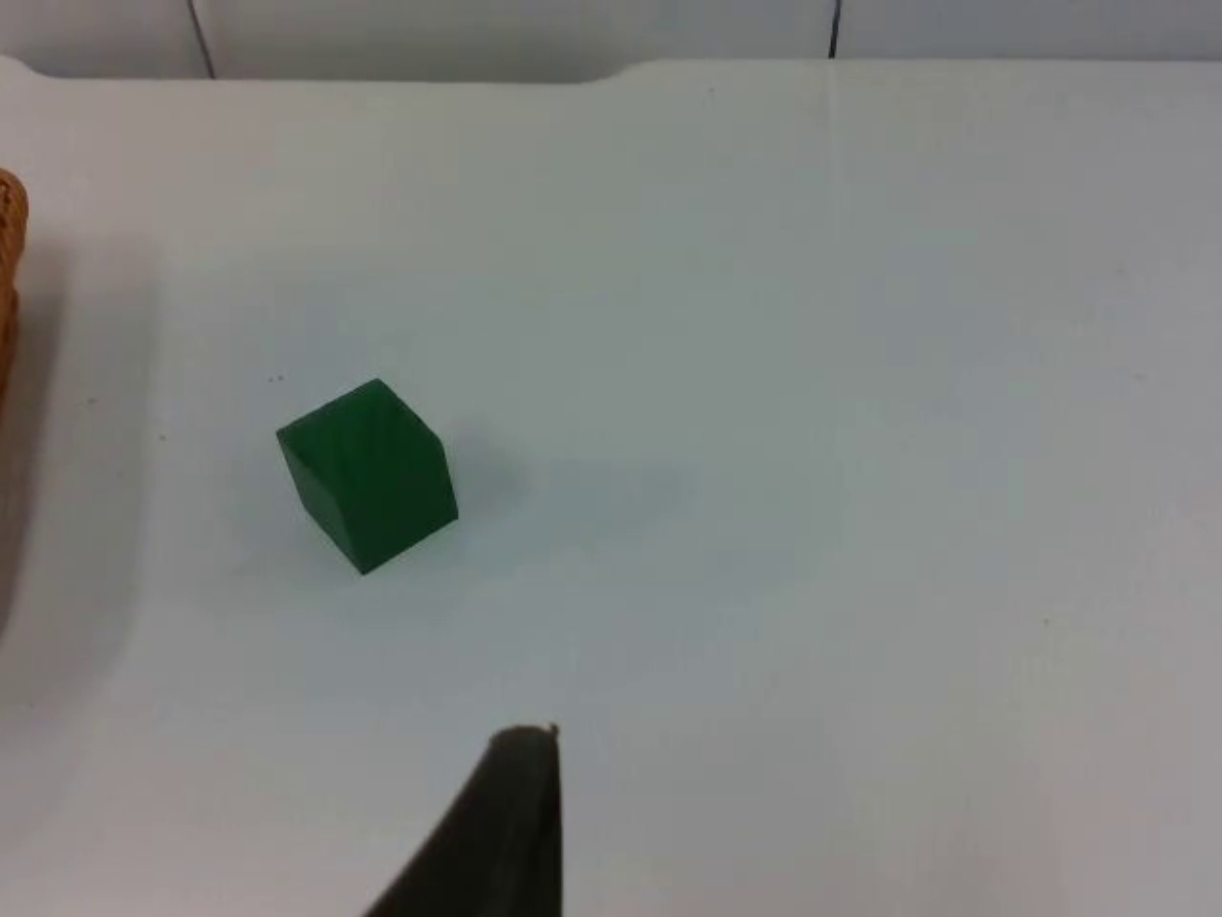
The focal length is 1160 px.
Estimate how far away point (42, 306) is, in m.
0.601
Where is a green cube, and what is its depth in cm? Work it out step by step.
Pixel: (367, 463)
Opposite edges: (330, 404), (413, 543)
Span in pixels = sqrt((413 - 330)**2 + (543 - 404)**2) = 162 px
True span ~ 6.7 cm
Depth = focal length * true span / span in pixels = 1160 * 6.7 / 162 = 48.0 cm
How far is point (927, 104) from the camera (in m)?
0.696
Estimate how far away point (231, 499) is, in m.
0.513
